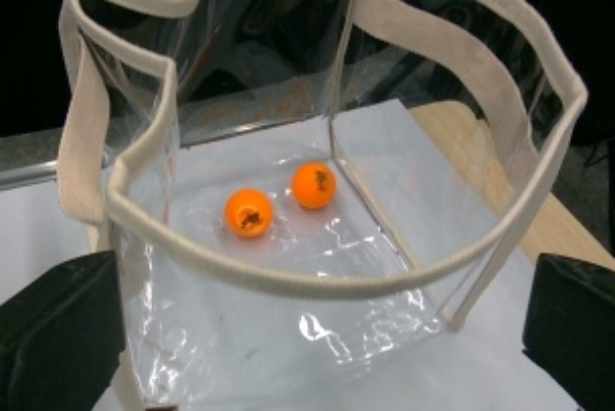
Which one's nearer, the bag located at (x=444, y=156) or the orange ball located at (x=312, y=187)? orange ball
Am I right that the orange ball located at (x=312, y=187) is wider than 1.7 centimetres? yes
